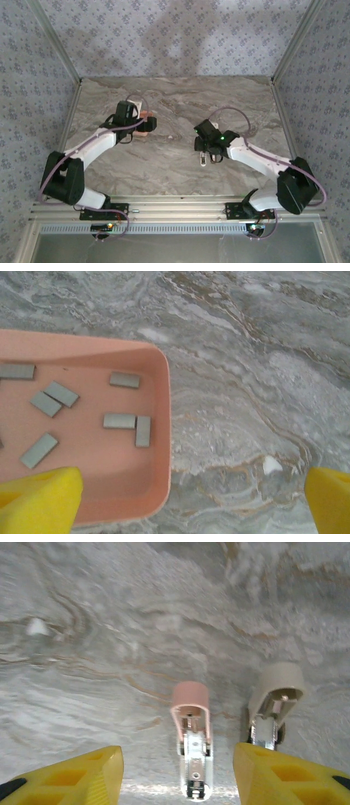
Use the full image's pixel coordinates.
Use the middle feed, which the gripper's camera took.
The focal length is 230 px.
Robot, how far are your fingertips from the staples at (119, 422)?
0.127m
